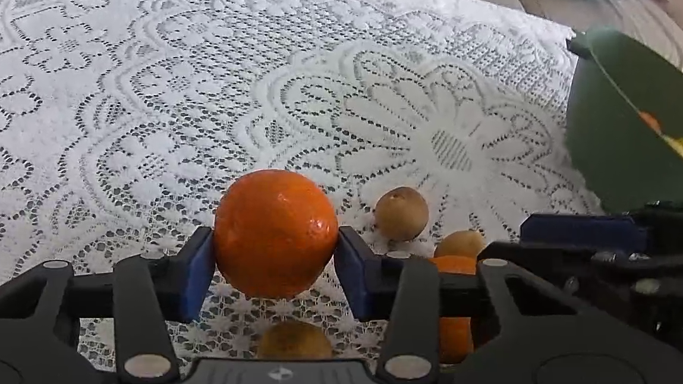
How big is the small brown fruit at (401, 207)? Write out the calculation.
Actual span: about 2.6 cm
Endpoints: (401, 186), (401, 241)
Span in the image = 241 - 186 = 55 px
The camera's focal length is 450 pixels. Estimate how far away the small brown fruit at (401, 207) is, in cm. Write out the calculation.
Depth = focal length * actual span / span in the image = 450 * 2.6 / 55 = 21.3 cm
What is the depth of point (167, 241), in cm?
19.3
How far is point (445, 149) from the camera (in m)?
0.27
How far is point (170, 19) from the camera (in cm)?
33.4
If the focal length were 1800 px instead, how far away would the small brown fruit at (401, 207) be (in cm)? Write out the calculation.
Depth = focal length * actual span / span in the image = 1800 * 2.6 / 55 = 85.1 cm
